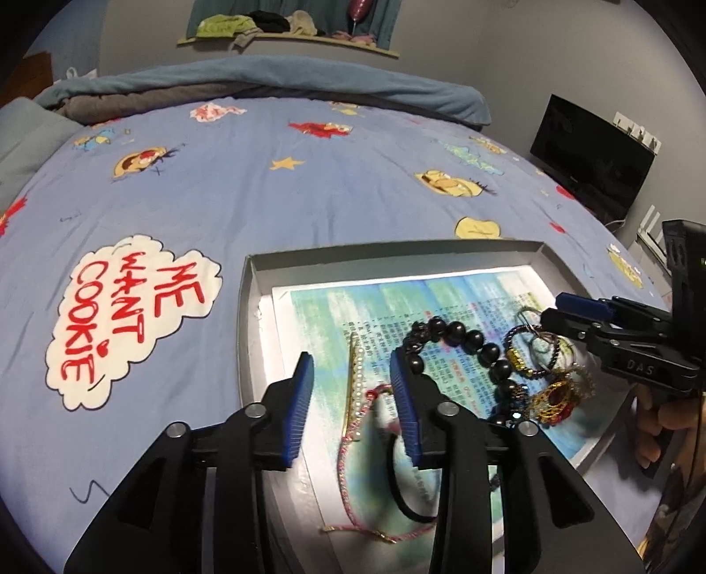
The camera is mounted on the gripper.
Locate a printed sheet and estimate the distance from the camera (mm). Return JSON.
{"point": [353, 309], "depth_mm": 180}
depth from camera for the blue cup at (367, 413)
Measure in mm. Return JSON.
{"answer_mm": null}
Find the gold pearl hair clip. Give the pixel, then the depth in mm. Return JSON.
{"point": [354, 379], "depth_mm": 147}
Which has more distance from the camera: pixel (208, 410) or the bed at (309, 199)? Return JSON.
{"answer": "bed at (309, 199)"}
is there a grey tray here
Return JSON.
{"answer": true}
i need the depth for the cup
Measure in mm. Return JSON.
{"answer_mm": null}
